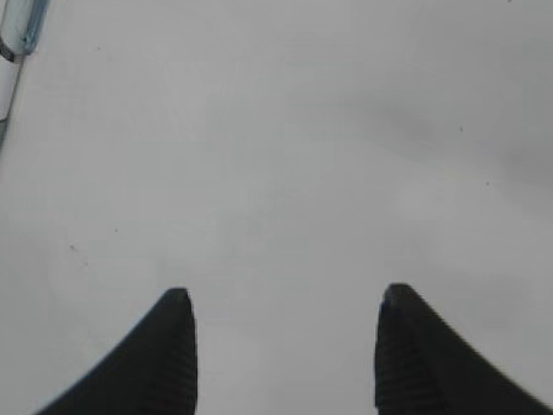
Q1. Determine whether the spot at pixel (x=103, y=292) is positioned farther from the camera than the spot at pixel (x=463, y=113). True or false?
A1. true

Q2. Depth to the spot at pixel (x=217, y=411), please. Give it in inches. Leave out the unit.
A2. 12.5

Q3. For this image, determine the depth of the spot at pixel (x=37, y=151). Give it in inches. Leave out the unit.
A3. 11.4

Q4. How distant is the spot at pixel (x=477, y=234) from the spot at pixel (x=120, y=129) (inches)? Leave out the unit.
A4. 6.2

